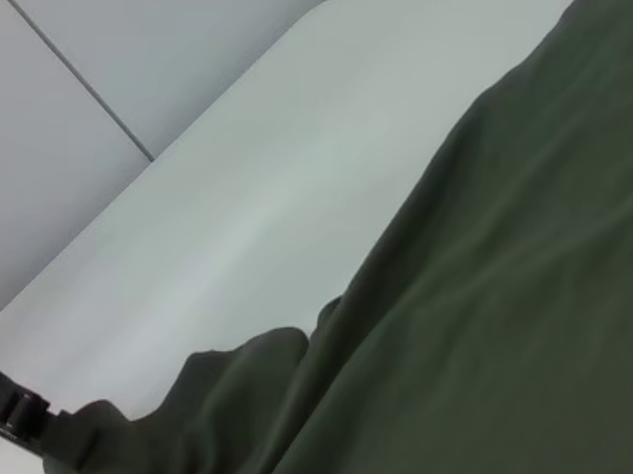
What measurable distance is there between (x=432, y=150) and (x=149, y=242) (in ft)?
0.79

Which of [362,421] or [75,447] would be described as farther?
[75,447]

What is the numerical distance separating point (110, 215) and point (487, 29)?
0.34m

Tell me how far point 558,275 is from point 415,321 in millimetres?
60

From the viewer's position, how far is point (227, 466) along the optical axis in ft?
1.38

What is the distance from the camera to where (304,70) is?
0.75 metres

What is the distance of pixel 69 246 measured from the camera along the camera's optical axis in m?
0.79

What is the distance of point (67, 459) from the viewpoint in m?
0.45

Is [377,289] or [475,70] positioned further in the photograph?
[475,70]

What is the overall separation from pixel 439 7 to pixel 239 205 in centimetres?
18.8

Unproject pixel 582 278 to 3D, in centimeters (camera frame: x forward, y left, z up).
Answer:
(37.5, -9.5, -1.5)

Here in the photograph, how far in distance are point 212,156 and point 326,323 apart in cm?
32.9

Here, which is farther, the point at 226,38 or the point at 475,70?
the point at 226,38

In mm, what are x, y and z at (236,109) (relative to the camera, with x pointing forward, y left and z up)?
(787, 62, 98)

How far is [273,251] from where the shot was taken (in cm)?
56.2

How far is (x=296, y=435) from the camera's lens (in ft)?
1.32

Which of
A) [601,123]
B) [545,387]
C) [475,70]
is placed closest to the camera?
[545,387]

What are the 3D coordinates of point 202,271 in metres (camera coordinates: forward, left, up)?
(0.602, 0.067, -0.020)

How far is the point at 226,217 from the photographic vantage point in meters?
0.64

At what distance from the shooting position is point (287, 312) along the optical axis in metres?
0.50

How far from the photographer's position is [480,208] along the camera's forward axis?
0.45 metres

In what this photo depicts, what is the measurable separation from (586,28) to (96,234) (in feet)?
1.35

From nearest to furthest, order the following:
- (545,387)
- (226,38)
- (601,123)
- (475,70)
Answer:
(545,387), (601,123), (475,70), (226,38)
